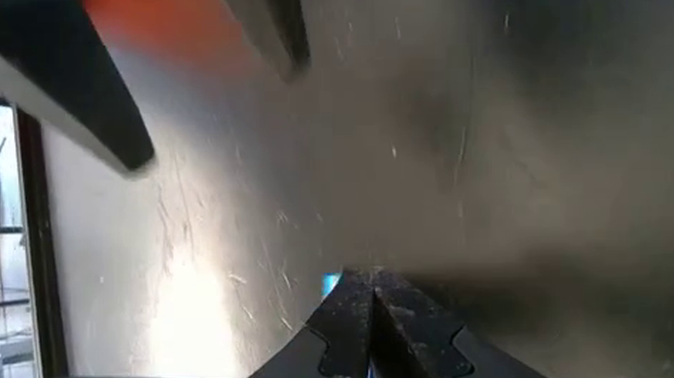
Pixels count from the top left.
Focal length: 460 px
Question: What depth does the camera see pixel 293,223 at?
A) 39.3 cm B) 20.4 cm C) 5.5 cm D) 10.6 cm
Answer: B

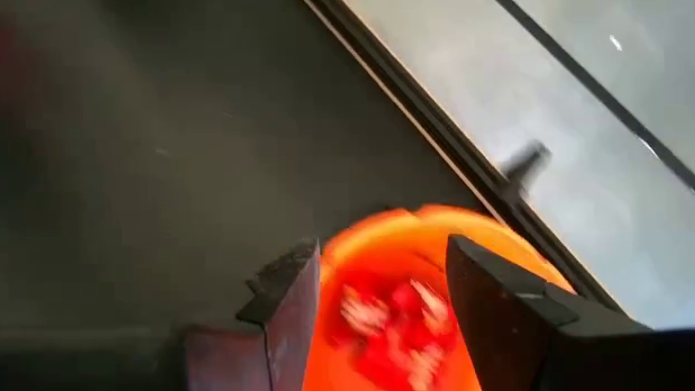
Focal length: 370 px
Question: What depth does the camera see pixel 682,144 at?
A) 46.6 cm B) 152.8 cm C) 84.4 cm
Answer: B

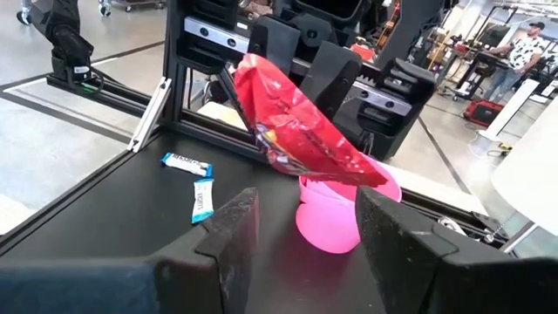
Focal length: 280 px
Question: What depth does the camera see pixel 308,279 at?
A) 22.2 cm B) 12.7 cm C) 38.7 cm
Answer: C

